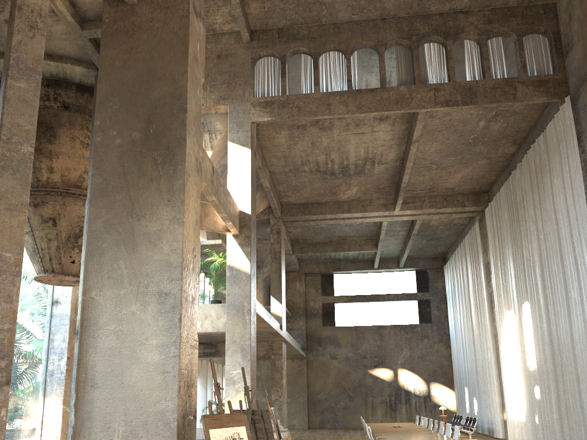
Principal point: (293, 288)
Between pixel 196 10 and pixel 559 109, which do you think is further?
pixel 559 109

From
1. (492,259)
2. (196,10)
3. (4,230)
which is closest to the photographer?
(4,230)

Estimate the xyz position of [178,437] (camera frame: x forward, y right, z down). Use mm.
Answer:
(4934, -1126, 1469)

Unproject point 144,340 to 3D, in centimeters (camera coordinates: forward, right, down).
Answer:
(515, -153, 54)

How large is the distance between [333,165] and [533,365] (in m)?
8.90

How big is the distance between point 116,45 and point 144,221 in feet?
7.41

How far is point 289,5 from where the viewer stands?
12964 millimetres

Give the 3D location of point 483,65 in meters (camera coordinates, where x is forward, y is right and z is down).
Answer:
(12.94, 4.88, -5.73)

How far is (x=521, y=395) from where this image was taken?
53.4 feet

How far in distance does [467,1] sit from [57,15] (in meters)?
10.7

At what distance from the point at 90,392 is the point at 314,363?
23.7 m

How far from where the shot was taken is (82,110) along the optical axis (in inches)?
301

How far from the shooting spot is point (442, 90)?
12.8m

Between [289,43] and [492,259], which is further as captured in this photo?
[492,259]

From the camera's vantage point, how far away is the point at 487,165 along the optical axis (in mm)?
17245

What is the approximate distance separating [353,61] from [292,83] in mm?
6387

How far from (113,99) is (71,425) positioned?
3.98 meters

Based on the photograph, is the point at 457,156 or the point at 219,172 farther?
the point at 457,156

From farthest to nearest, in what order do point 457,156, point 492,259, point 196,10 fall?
1. point 492,259
2. point 457,156
3. point 196,10

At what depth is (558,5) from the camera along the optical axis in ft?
42.1

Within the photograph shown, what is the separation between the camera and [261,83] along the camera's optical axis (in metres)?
13.8

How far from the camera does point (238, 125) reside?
521 inches

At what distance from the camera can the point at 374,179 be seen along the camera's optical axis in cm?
1818
